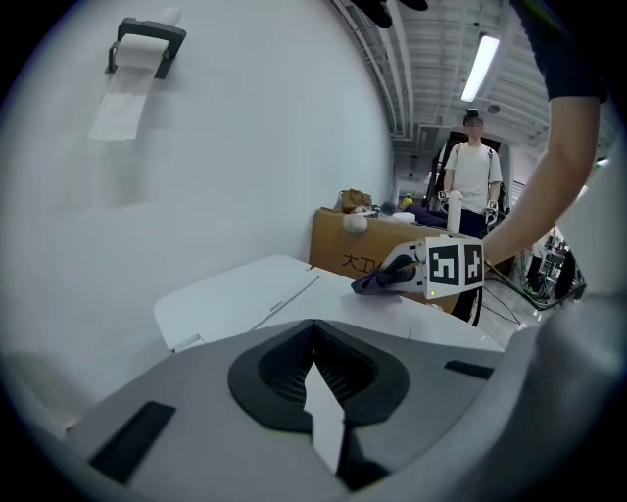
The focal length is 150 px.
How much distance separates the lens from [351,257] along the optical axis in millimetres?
730

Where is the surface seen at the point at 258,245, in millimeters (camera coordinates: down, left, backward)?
(-13, 216, -557)

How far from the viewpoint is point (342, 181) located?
1067mm

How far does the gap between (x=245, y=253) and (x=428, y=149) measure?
486.5 cm

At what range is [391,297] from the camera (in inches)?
13.36

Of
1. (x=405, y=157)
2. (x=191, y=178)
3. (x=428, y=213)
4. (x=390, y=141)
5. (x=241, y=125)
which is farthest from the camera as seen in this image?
(x=405, y=157)

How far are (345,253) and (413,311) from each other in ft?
1.56

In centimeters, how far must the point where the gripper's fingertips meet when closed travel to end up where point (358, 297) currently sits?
24.9

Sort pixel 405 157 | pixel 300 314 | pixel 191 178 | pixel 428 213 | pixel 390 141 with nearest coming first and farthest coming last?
pixel 300 314 < pixel 191 178 < pixel 428 213 < pixel 390 141 < pixel 405 157

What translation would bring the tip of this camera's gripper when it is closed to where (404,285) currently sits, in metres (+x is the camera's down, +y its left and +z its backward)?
(0.019, -0.169, -0.148)

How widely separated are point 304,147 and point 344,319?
0.75 metres

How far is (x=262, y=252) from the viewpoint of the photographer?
58.1 cm

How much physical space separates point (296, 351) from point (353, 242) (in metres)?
0.66

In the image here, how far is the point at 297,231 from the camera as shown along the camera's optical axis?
2.455 feet

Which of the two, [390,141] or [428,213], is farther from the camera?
[390,141]

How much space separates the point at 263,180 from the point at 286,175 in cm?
13.1

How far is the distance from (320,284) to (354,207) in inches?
31.14

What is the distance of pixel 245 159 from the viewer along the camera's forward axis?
16.81 inches

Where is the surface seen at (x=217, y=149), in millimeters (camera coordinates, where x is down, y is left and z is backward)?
(-292, 283, -341)

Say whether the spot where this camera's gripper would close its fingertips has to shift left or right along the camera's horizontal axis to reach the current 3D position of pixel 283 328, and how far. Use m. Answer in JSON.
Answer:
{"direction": "left", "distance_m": 0.027}

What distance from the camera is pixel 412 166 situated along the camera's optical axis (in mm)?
3515

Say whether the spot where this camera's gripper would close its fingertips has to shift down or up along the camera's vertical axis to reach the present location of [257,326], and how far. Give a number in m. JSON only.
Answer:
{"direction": "down", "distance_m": 0.071}

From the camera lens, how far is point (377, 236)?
629 mm

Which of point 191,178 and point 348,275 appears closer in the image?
point 191,178

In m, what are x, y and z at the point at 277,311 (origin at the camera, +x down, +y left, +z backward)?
(0.114, 0.065, -0.255)

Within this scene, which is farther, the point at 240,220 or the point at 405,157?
the point at 405,157

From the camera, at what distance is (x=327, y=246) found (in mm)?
802
